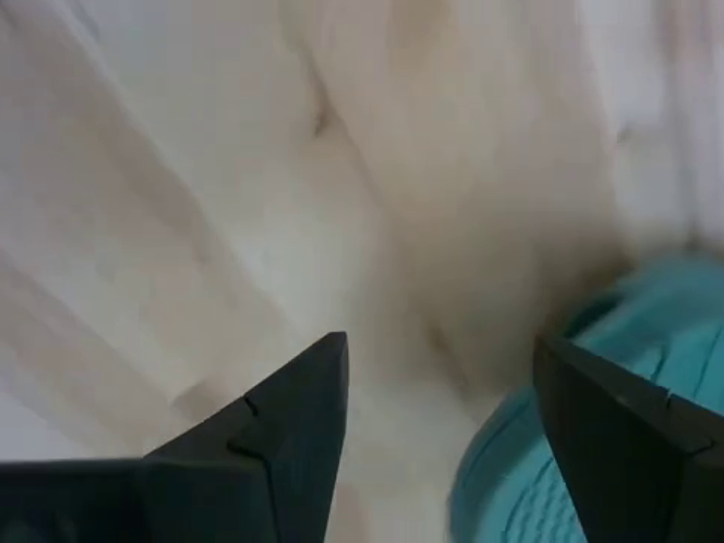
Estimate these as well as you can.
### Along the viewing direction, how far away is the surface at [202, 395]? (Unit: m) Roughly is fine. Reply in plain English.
The surface at [202, 395] sits 0.16 metres from the camera.

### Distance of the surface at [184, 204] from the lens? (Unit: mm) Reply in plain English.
In this image, the depth of the surface at [184, 204] is roughly 136 millimetres.

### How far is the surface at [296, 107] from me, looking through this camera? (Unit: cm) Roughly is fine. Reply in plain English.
The surface at [296, 107] lies at roughly 13 centimetres from the camera.

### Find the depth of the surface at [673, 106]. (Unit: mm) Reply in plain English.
In this image, the depth of the surface at [673, 106] is roughly 179 millimetres.

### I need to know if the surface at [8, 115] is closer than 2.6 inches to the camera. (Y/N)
N.

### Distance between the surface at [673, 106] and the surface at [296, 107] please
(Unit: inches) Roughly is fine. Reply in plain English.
The segment joining the surface at [673, 106] and the surface at [296, 107] has a length of 6 inches.

